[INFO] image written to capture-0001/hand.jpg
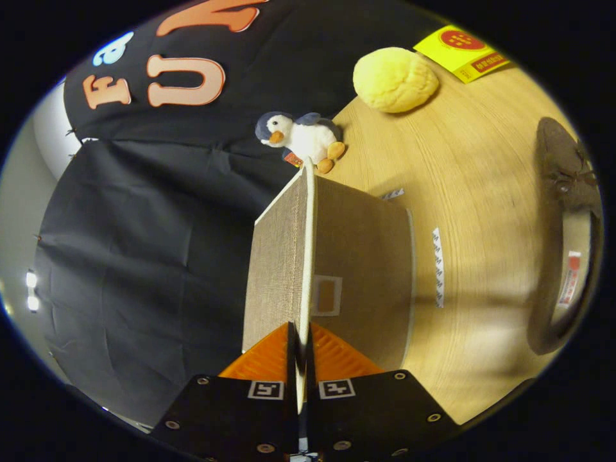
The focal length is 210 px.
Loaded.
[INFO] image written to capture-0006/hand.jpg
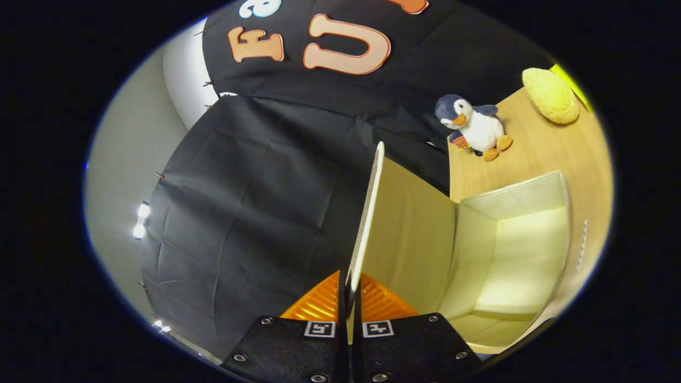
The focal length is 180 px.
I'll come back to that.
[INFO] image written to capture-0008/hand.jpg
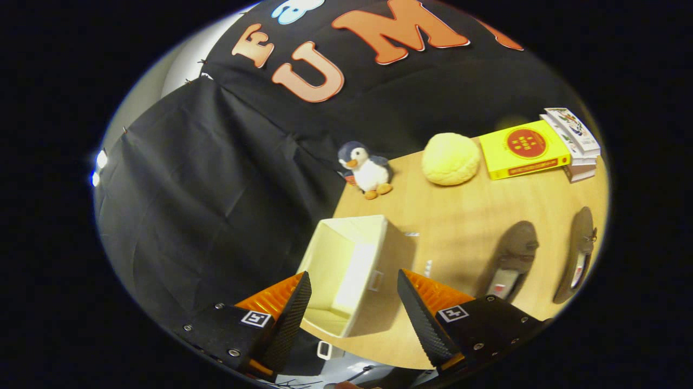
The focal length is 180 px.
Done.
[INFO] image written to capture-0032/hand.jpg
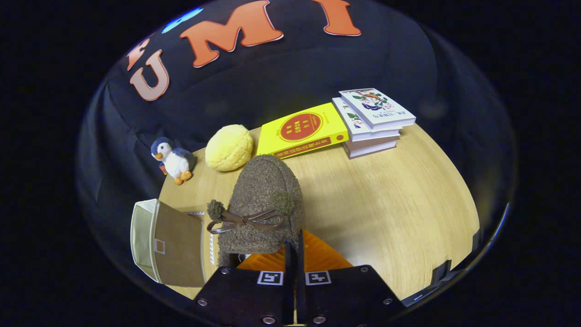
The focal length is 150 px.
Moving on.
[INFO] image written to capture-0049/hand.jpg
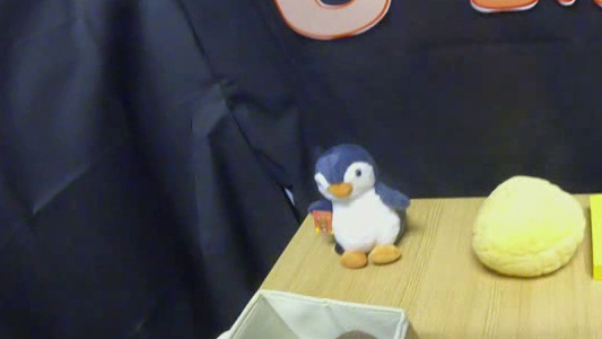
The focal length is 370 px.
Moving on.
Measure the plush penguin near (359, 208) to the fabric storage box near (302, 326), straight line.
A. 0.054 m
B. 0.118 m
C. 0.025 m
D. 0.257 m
D
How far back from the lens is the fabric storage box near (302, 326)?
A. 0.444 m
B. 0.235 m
A
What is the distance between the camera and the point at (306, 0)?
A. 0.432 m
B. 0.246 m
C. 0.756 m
C
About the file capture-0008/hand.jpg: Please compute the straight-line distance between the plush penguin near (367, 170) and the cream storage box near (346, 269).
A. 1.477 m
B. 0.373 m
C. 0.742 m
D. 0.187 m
B
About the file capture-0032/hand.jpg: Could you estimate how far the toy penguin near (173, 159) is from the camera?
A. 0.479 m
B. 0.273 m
A
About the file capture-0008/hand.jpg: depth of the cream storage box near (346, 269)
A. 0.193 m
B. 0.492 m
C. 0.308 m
B
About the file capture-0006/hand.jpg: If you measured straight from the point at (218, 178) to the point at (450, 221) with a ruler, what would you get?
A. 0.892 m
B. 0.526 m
A
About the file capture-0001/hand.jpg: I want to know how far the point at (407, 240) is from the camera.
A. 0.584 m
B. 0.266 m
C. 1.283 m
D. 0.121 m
B
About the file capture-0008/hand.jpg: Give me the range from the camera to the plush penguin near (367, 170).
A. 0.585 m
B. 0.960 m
A
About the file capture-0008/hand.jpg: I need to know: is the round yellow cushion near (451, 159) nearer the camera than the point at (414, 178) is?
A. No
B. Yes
B
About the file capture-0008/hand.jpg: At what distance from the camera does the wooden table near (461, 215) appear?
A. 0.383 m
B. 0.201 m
A
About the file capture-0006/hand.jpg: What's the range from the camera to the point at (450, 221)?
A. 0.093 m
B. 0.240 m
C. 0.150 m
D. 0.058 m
B
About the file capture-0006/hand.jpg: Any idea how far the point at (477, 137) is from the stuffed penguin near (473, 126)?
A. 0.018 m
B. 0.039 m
B
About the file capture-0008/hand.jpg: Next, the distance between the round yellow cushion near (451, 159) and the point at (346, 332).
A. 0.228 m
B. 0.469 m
B
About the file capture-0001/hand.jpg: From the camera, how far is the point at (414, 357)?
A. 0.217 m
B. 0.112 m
A
